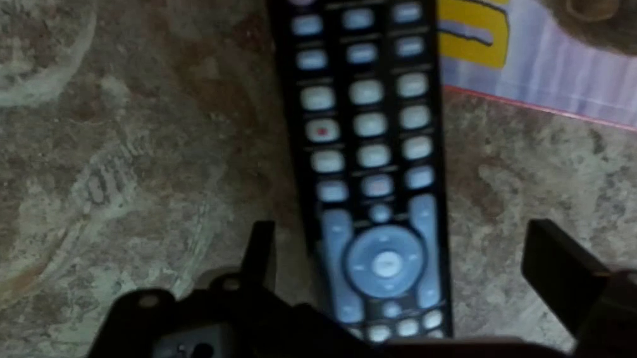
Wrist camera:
How far does the camera sit from the stone-topped table seen at column 117, row 185? [centimeters]
16.8
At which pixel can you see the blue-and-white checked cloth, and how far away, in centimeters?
not in the image
Tell me the distance from the viewpoint to the black remote control seen at column 367, row 109. [centimeters]
13.2
